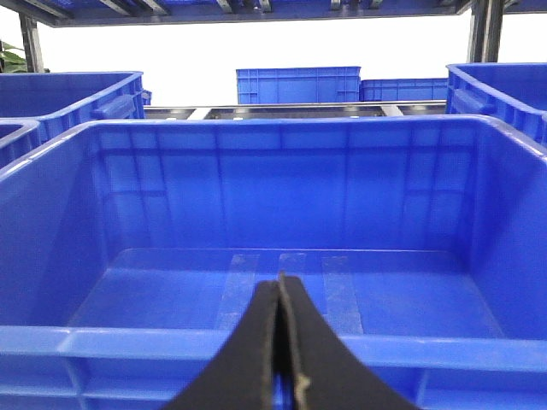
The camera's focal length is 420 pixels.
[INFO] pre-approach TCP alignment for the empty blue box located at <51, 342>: 9.1 cm left, 4.3 cm down.
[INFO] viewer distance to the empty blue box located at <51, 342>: 16.9 cm.
